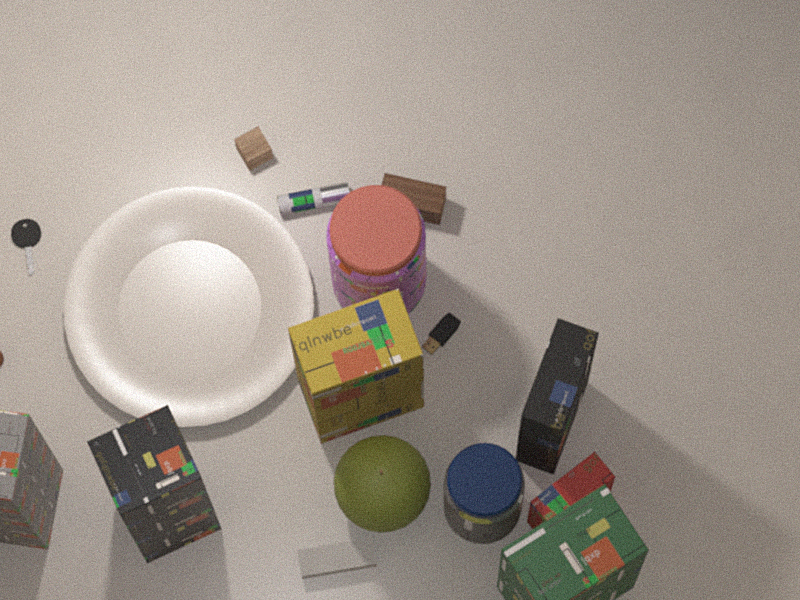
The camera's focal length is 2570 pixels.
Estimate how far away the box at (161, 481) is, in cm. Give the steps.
Actual size ≈ 6.9 cm
Edges: (115, 503), (195, 466)
Size in pixels = sqrt((195 - 115)^2 + (503 - 466)^2) = 88 px
Depth = focal length * actual size / size in pixels = 2570 * 6.9 / 88 = 201.5 cm
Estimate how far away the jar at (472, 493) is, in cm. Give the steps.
Actual size ≈ 6.6 cm
Edges: (444, 493), (523, 493)
Size in pixels = 523 - 444 = 79 px
Depth = focal length * actual size / size in pixels = 2570 * 6.6 / 79 = 214.7 cm
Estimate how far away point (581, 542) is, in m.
2.056
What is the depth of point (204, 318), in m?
2.287
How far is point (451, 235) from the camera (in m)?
2.310
